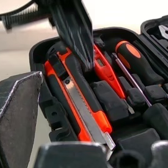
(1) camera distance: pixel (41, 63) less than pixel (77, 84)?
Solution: no
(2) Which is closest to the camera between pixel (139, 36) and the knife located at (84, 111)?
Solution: the knife located at (84, 111)
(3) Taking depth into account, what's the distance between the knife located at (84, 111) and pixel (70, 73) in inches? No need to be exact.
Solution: 2 inches
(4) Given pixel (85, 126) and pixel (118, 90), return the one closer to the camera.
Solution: pixel (85, 126)
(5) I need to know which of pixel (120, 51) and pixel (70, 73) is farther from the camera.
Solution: pixel (120, 51)
